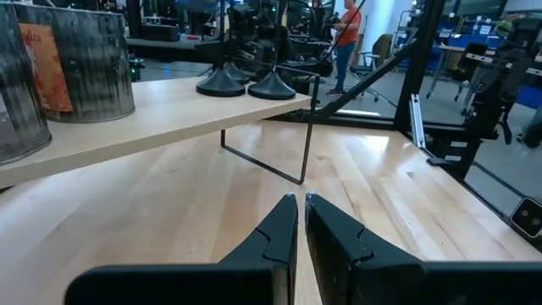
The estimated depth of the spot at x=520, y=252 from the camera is 354 millimetres.
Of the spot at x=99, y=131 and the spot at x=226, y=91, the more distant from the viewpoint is the spot at x=226, y=91.
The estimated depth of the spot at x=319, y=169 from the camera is 513 millimetres.
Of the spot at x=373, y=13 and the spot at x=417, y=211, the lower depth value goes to the spot at x=417, y=211.
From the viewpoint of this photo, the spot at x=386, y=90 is 4271 millimetres away.
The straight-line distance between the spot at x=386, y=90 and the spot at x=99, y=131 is 4587 millimetres.
